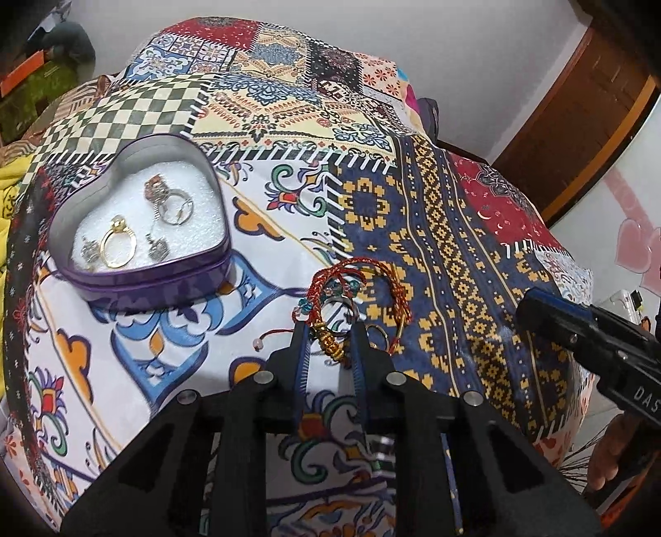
Input: The surface at <455, 141> and the surface at <490, 368>: which one is nearer to the camera?
A. the surface at <490, 368> B. the surface at <455, 141>
Output: A
Input: Camera distance of the surface at <242, 326>?
A. 111mm B. 240mm
Output: A
Input: Which is closer: the surface at <277, 132>, the surface at <359, 51>?
A. the surface at <359, 51> B. the surface at <277, 132>
Output: B
Input: The surface at <359, 51> from the surface at <242, 326>, distance?
A. 2111mm B. 1501mm
Output: B
Input: Tell me how far into the scene the surface at <235, 401> sits, measured from the camera.
A. 64mm B. 37mm
Output: A
Input: Tell me the distance between the surface at <344, 288> and the surface at <277, 132>.
A. 125mm B. 212mm
Output: A
Input: Range to the surface at <344, 288>?
A. 140mm B. 304mm
Output: A
Input: Estimate the true distance between the surface at <235, 401> and the surface at <455, 141>.
A. 4290mm B. 2135mm
Output: B
